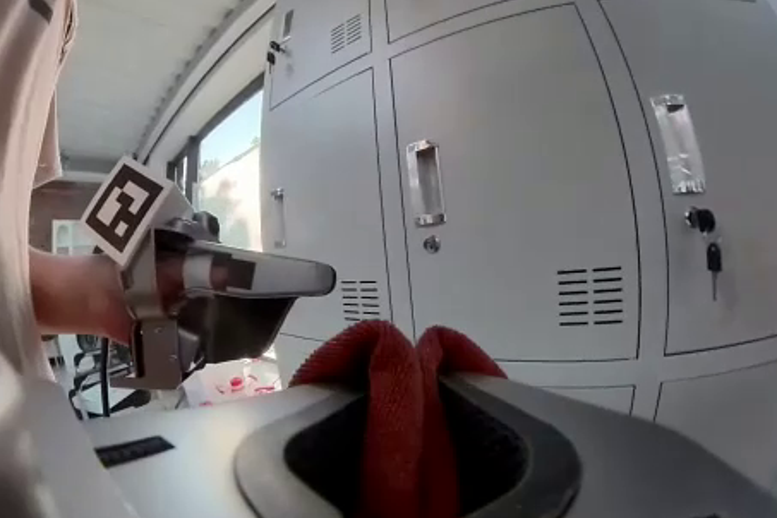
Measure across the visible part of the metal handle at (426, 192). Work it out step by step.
Real size ≈ 10.8 cm
Edges: (421, 141), (430, 225)
Apparent size = √((430 - 421)² + (225 - 141)²) = 84 px
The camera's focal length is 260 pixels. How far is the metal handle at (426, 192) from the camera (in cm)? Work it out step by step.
Depth = focal length · real size / apparent size = 260 · 10.8 / 84 = 33.4 cm
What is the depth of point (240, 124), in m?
1.92
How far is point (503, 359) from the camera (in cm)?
27.8
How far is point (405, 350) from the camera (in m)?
0.09
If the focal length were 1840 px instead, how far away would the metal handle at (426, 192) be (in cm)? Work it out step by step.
Depth = focal length · real size / apparent size = 1840 · 10.8 / 84 = 236.6 cm
